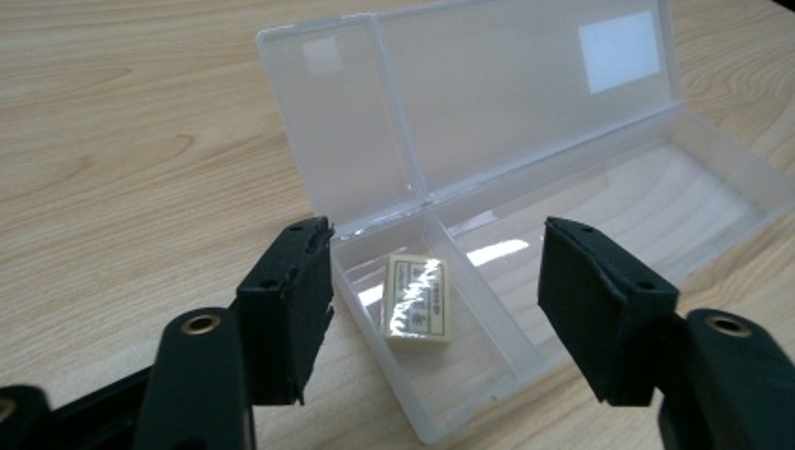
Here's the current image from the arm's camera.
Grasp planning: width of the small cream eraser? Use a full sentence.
A grasp on the small cream eraser requires a jaw opening of about 2.3cm.
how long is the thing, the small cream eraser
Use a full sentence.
The longest side of the small cream eraser is approximately 3.5cm.
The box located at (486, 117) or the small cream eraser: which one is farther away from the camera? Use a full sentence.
Of the two, the box located at (486, 117) and the small cream eraser, the farther is the box.
